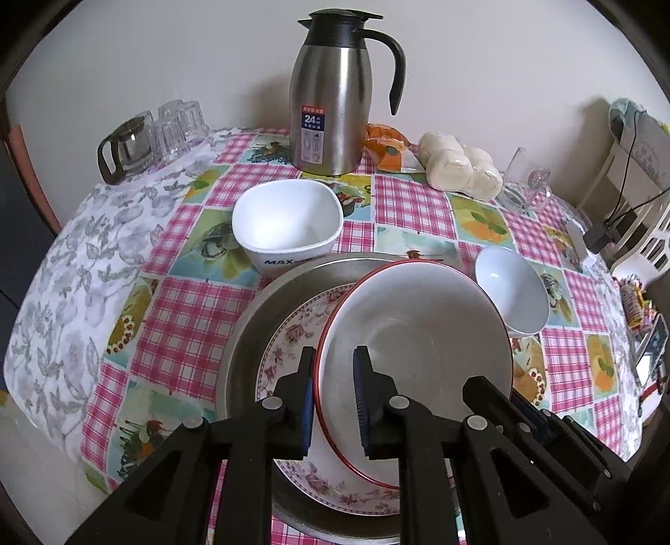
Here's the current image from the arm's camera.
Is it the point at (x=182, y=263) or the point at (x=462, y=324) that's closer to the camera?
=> point at (x=462, y=324)
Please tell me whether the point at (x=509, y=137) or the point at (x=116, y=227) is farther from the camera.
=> point at (x=509, y=137)
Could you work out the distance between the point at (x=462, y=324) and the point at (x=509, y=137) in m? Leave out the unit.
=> 0.59
